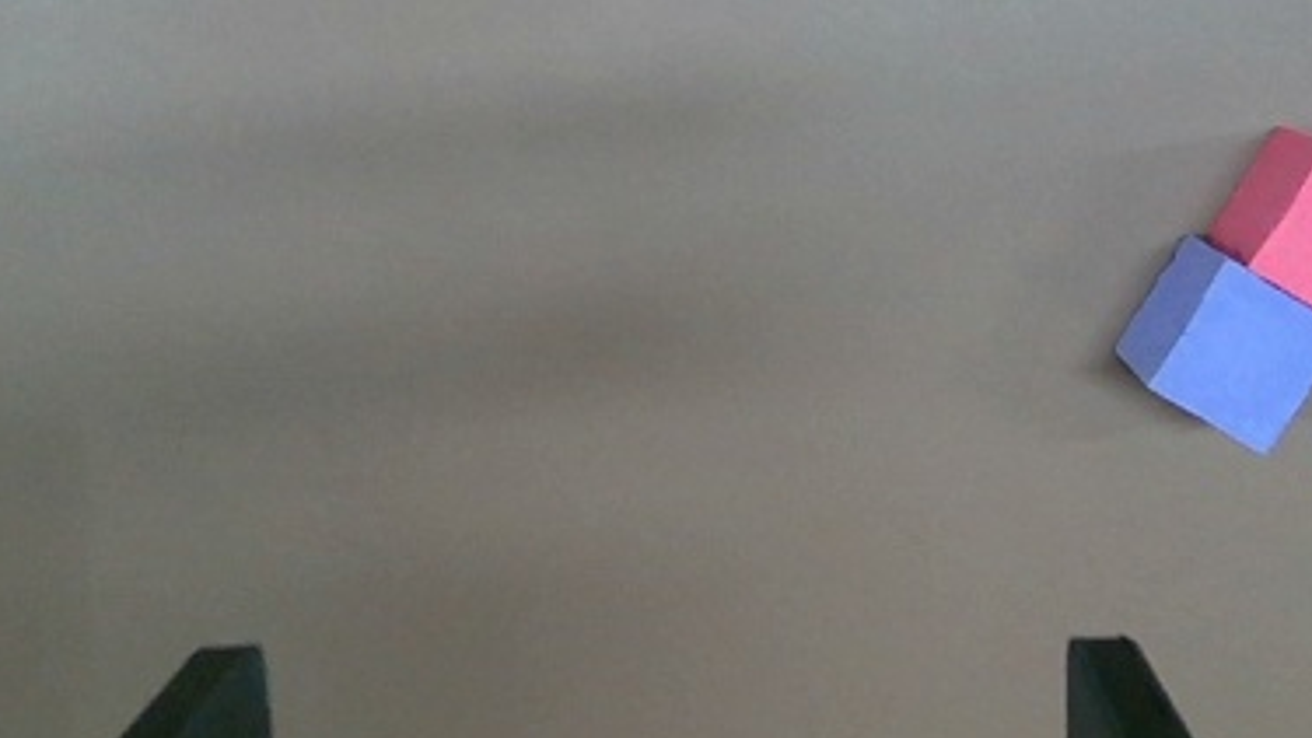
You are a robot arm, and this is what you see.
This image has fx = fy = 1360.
Q: Would a small pan to the left move the purple block at [1222, 341] closer to the edge of the picture?
[A] yes [B] no
A: A
Q: If the image were cropped to keep only x >= width / 2, would the purple block at [1222, 341] be cut out?
[A] no [B] yes
A: A
